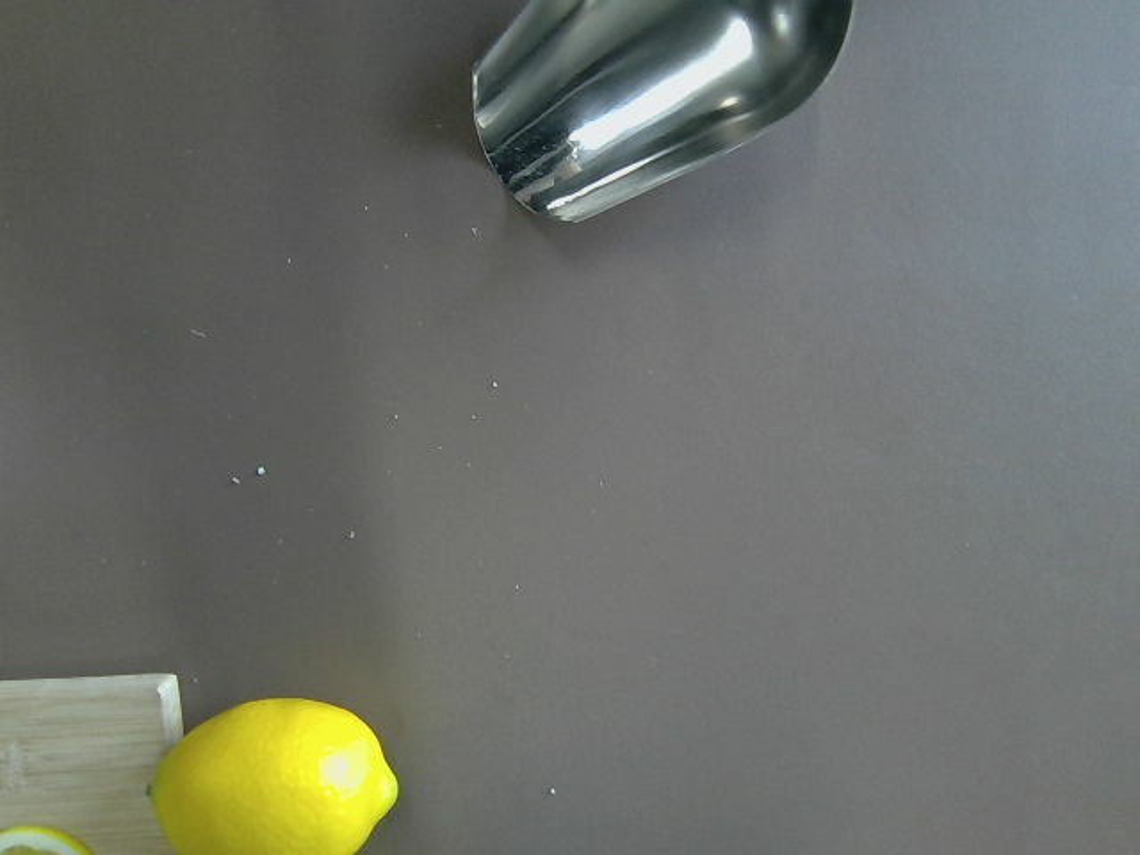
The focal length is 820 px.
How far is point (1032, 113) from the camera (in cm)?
34.7
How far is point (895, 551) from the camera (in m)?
0.365
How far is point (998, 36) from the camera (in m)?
0.343
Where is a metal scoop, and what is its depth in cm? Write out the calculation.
Pixel: (661, 97)
Edges: (472, 111), (791, 111)
Size in pixels = 791 - 472 = 319 px
Real size ~ 12.1 cm
Distance = focal length * real size / size in pixels = 820 * 12.1 / 319 = 31.1 cm
